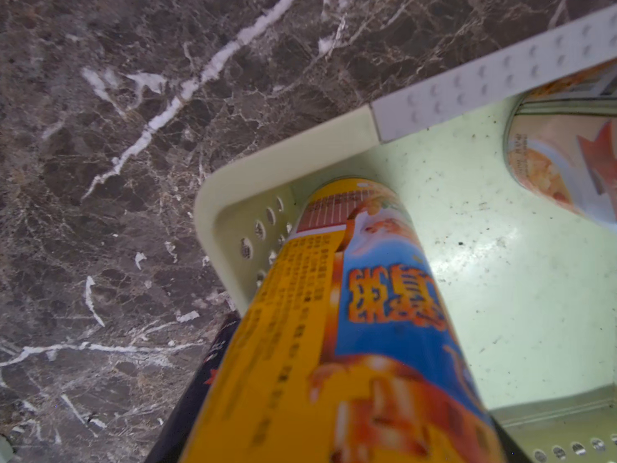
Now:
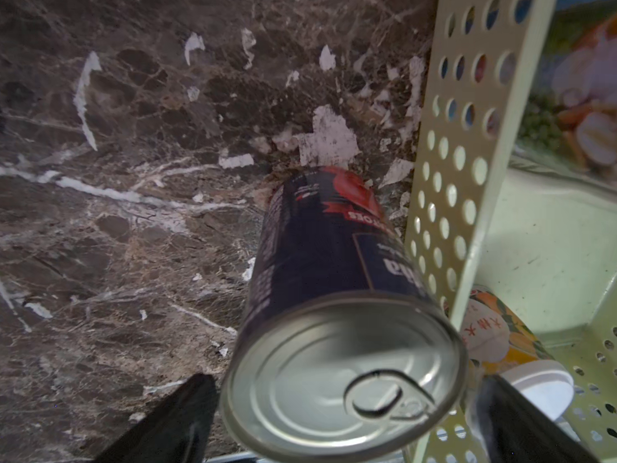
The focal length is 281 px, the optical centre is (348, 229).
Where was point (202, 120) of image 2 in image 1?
[158, 297]
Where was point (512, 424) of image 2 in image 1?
on the gripper
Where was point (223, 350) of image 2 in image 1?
hidden
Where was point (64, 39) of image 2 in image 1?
[73, 273]
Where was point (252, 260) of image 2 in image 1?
hidden
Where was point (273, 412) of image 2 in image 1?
out of view
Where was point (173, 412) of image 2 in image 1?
on the gripper
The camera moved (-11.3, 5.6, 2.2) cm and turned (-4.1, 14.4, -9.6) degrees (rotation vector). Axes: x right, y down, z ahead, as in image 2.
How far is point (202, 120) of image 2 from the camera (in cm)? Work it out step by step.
In image 1: (158, 297)
Lens distortion: small, but non-square pixels can throw off triangulation
Depth by eye ≈ 14.0 cm
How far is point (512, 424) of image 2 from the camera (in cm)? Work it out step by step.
In image 1: it moves with the camera, so can't triangulate
Depth by eye ≈ 8.2 cm
